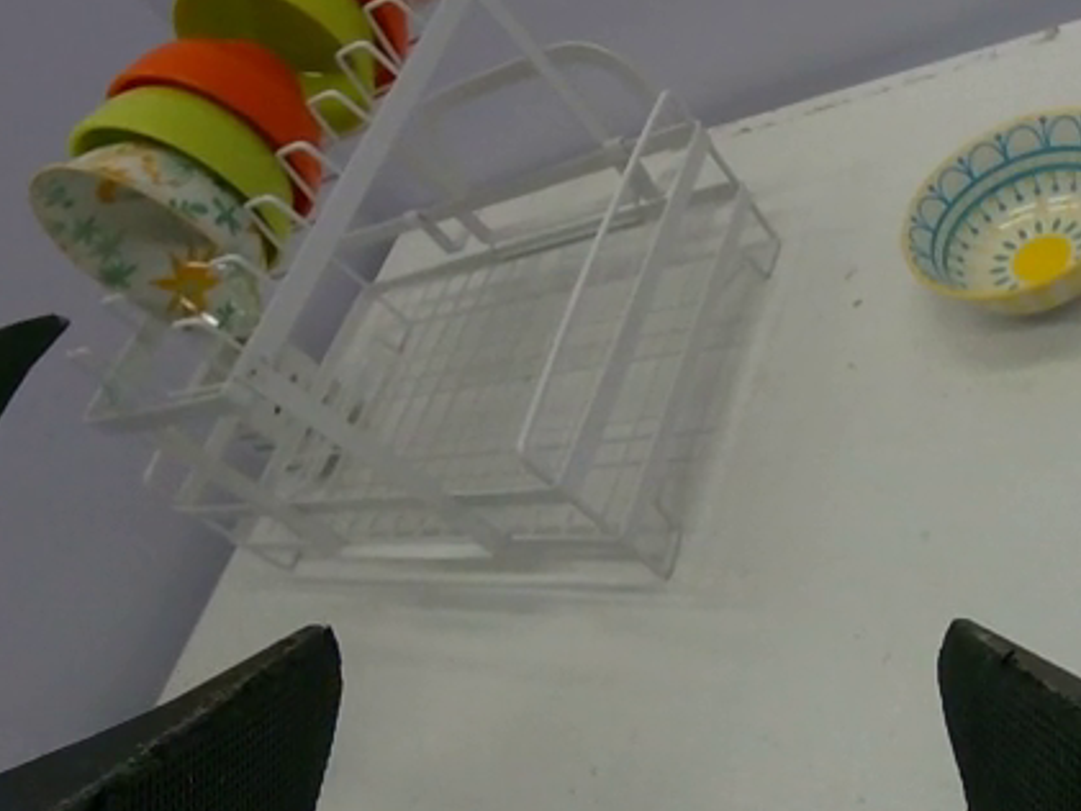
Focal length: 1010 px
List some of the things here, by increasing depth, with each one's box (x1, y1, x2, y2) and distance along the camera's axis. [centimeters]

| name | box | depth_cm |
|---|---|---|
| green bowl | [69, 87, 293, 241] | 46.9 |
| white floral bowl | [31, 141, 264, 339] | 47.7 |
| orange bowl | [108, 38, 321, 213] | 49.2 |

